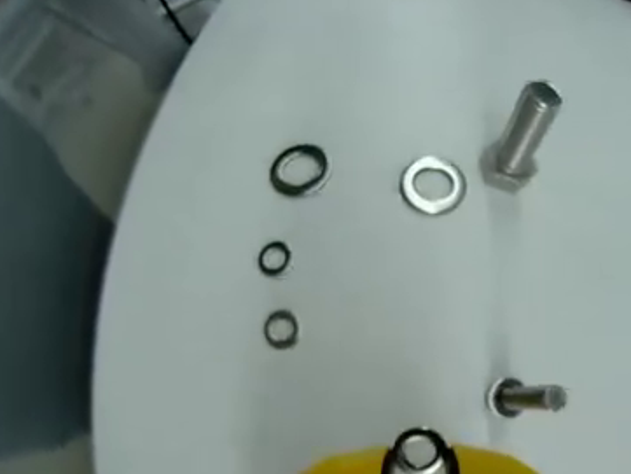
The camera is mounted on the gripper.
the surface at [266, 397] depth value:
16.6 centimeters
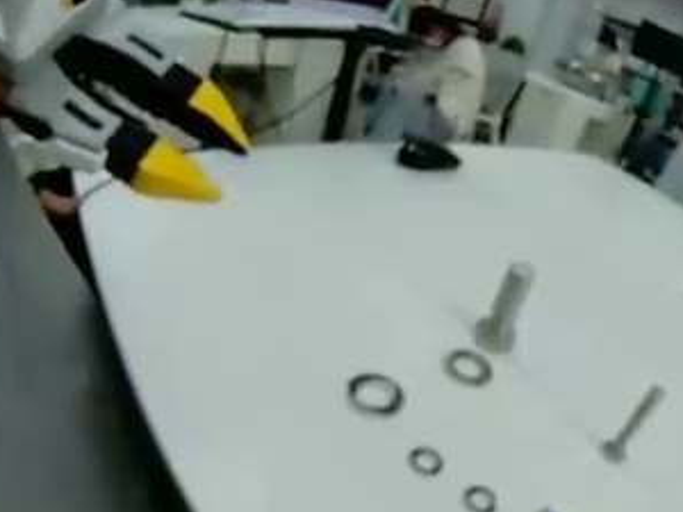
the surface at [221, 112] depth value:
26.0 centimeters
